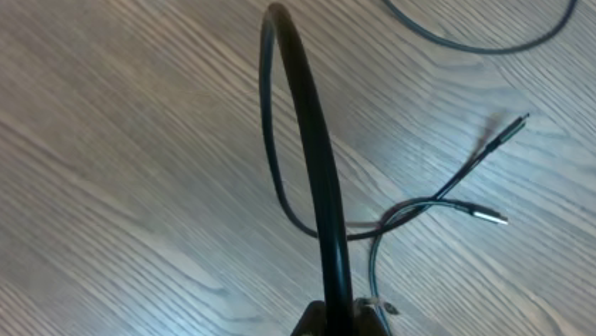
Q: what depth is the spot at pixel (414, 286) at
A: ~385 mm.
Q: what depth is the spot at pixel (554, 107) at
A: ~359 mm.
Q: what depth is the spot at pixel (86, 67) at
A: ~407 mm.
Q: what depth is the spot at pixel (417, 118) at
A: ~374 mm.
Q: what depth is the spot at pixel (445, 326) at
A: ~384 mm.
Q: what depth is the spot at pixel (125, 222) at
A: ~413 mm.
Q: How far does the spot at pixel (194, 153) lie from the point of view of this shot?
A: ~400 mm.
Q: Tell me how far it is between the spot at pixel (86, 67) and the spot at pixel (417, 118).
A: ~281 mm.
